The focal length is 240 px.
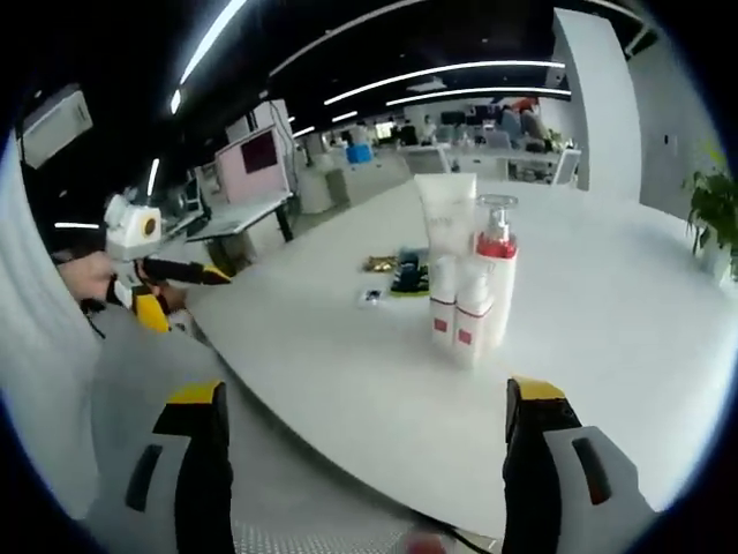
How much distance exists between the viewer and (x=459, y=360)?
0.238 metres

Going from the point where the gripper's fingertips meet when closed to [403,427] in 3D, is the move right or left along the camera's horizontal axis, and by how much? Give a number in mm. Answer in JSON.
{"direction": "right", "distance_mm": 24}

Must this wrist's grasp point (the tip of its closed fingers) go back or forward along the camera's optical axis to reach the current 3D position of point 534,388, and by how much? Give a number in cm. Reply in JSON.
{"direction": "back", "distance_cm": 5.4}

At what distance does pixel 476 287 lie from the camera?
0.606 feet

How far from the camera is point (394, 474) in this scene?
0.156 metres

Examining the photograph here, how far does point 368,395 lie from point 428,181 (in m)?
0.224

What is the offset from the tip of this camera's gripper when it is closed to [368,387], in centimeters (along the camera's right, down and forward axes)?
(-0.8, 6.4, 11.9)

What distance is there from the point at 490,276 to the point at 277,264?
524mm

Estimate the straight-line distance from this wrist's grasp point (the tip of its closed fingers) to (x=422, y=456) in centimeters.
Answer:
11.4

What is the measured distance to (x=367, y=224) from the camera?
71.3cm

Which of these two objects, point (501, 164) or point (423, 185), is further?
point (501, 164)

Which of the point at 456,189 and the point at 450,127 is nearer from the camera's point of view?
the point at 456,189

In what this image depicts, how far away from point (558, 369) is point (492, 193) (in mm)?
769

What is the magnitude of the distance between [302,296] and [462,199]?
0.331 metres

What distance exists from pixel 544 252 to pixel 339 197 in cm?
364.6

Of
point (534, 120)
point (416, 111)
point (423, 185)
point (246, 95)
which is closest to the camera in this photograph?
point (423, 185)

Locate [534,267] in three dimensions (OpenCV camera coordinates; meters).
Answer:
(0.299, -0.018, 0.357)

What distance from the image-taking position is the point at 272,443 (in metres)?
0.202

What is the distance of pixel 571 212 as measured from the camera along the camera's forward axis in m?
0.519

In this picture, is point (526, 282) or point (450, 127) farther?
point (450, 127)

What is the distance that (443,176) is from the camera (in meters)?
0.205

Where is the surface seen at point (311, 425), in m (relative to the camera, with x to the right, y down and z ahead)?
(-0.055, 0.152, 0.215)

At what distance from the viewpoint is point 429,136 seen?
435.9cm

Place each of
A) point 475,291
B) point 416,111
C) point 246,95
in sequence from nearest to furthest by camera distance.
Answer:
point 475,291
point 246,95
point 416,111

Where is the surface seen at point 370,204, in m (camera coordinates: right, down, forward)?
(0.021, -0.282, 0.920)

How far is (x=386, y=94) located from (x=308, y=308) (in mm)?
5329

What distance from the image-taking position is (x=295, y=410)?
0.234 metres
